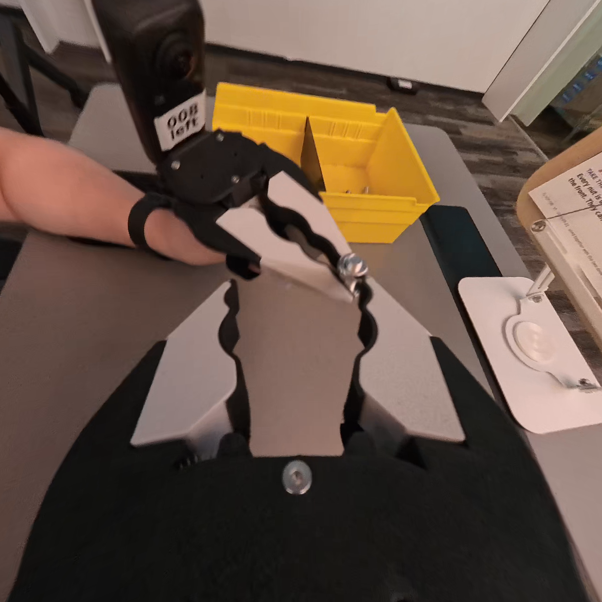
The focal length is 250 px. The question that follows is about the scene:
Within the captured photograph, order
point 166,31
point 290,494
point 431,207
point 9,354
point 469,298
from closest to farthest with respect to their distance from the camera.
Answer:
point 290,494, point 166,31, point 9,354, point 469,298, point 431,207

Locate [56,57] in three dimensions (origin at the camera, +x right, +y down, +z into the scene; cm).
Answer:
(-159.8, -159.4, 165.2)

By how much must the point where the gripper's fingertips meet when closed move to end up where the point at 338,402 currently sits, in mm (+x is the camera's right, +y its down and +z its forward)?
(44, 130, 138)

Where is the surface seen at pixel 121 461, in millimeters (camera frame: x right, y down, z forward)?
(-40, 36, 56)

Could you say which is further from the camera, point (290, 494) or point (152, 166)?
point (152, 166)

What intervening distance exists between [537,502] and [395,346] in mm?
46

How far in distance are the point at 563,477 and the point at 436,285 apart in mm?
270

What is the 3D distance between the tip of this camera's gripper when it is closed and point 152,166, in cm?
39.4

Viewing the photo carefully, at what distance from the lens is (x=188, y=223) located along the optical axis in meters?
0.165

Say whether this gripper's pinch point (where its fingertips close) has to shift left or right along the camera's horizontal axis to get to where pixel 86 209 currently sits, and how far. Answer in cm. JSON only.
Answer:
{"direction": "left", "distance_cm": 22.3}

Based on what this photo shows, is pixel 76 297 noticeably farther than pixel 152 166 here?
No

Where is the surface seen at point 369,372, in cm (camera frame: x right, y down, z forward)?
(2.1, 2.2, 7.7)

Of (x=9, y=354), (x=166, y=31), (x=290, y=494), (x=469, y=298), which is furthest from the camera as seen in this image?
(x=469, y=298)

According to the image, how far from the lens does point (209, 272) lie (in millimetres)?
336

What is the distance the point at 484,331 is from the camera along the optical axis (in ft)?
1.208

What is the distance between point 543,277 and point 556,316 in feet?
0.389

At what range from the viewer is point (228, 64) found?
6.589ft

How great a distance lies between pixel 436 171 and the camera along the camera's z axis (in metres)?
0.541

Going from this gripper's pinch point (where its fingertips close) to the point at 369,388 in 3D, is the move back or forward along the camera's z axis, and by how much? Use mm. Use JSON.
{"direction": "back", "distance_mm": 81}

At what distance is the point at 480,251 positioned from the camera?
451 millimetres

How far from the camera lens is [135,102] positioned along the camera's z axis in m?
0.134

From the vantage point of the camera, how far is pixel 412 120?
7.129 ft

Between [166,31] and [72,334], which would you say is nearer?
[166,31]

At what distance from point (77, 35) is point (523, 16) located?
11.438ft

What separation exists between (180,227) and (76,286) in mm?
177

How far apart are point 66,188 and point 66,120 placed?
1794 mm

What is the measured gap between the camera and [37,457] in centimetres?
22.3
